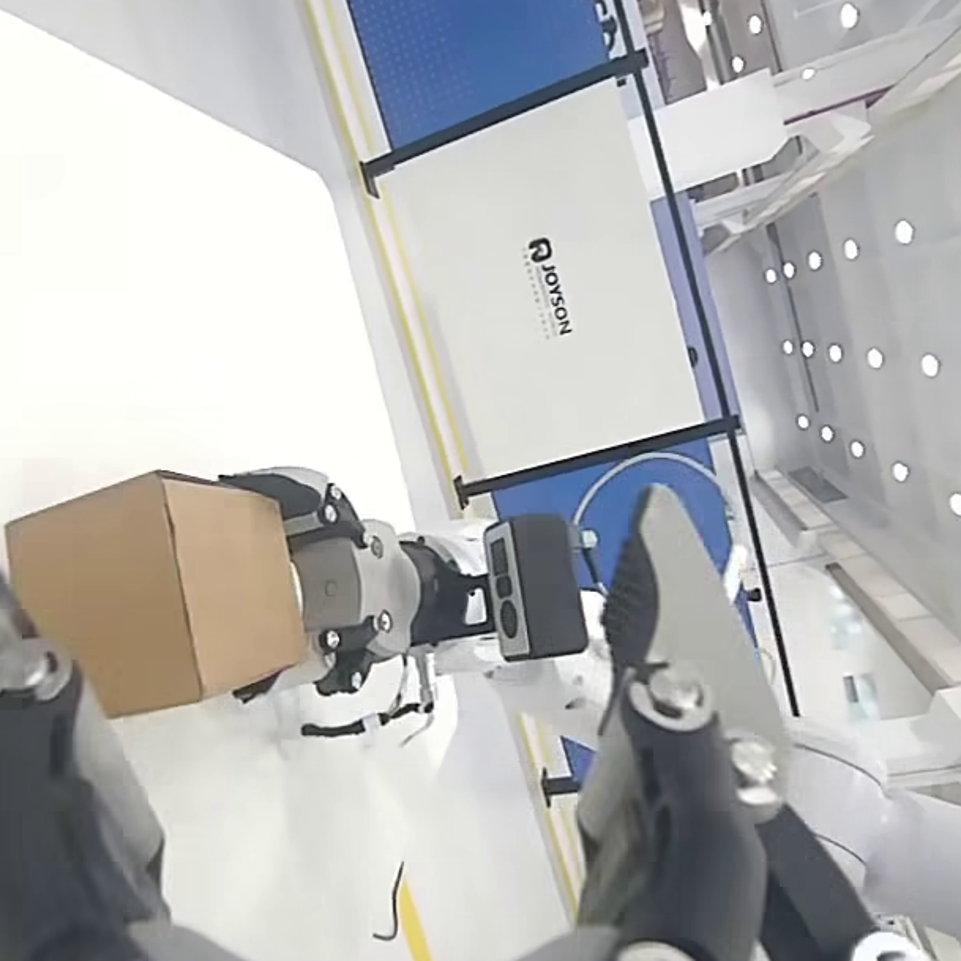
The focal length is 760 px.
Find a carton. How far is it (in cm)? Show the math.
Pixel: (155, 595)
Edge pixels: (123, 481), (197, 703)
Size in pixels = √((197 - 123)² + (703 - 481)²) = 234 px
Actual size ≈ 8.4 cm
Depth = focal length · actual size / size in pixels = 760 · 8.4 / 234 = 27.3 cm
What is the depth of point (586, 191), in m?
2.774
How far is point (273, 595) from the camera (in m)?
0.326
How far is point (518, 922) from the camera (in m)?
2.669
